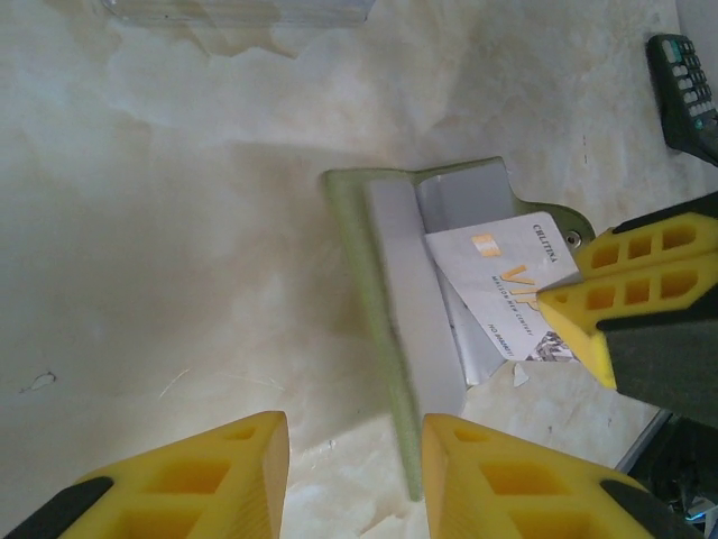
**Question:** What's the distance from my viewpoint to the spot at 523,304 in cm?
**Answer:** 17.9

**Question:** What is the distance between the spot at 450,101 and the spot at 523,304, measured point to point in cm?
**Answer:** 11.2

**Question:** Report the depth value at the spot at 187,73. Use cm.
**Answer:** 14.0

**Question:** Give the depth of the spot at 653,372 relative to the camera. Use cm.
**Answer:** 13.8

**Question:** What is the distance between the camera and the spot at 411,357 in cm?
**Answer:** 16.8

**Question:** Estimate the camera's range to the spot at 450,101. Use cm.
**Answer:** 22.5

**Question:** please estimate depth for the spot at 193,175
Use cm.
**Answer:** 13.8

